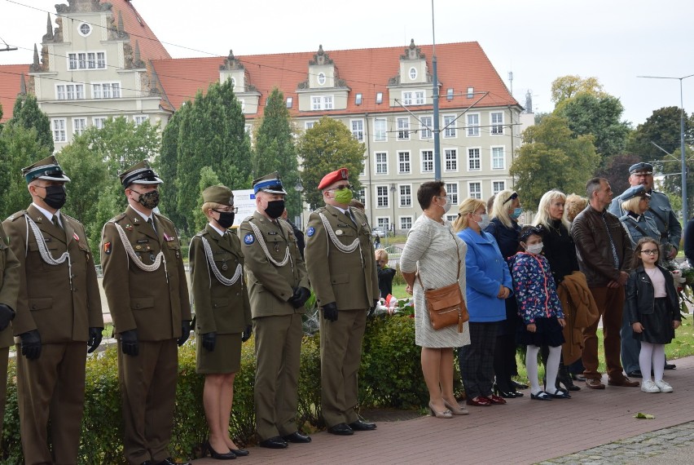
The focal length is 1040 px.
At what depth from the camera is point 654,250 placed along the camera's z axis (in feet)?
37.1

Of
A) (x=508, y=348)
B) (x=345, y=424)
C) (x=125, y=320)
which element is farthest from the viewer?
(x=508, y=348)

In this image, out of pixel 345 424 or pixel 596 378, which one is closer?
pixel 345 424

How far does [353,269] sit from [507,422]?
6.33ft

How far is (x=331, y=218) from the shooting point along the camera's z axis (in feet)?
30.1

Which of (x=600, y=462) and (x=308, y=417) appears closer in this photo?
(x=600, y=462)

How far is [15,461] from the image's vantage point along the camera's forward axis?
22.2ft

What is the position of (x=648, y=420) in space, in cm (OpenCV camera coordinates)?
(266, 166, 919)

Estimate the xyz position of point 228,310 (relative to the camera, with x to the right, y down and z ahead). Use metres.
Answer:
(-0.92, 0.61, 8.11)

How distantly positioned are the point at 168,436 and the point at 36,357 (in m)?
1.37

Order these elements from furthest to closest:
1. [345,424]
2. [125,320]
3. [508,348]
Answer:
1. [508,348]
2. [345,424]
3. [125,320]

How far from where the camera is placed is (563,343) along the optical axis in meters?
10.7

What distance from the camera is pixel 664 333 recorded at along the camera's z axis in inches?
433

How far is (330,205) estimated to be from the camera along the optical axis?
9305 mm

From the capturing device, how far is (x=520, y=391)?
36.3ft

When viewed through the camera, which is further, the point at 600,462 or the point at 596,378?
the point at 596,378

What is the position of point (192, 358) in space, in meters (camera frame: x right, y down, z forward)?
(-1.23, 1.00, 8.29)

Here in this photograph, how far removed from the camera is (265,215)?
8695 mm

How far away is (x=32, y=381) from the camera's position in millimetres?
6719

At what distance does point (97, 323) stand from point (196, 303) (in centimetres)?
104

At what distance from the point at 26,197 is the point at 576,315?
145 ft

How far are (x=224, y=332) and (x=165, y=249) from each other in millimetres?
807

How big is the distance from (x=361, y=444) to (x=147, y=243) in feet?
7.94
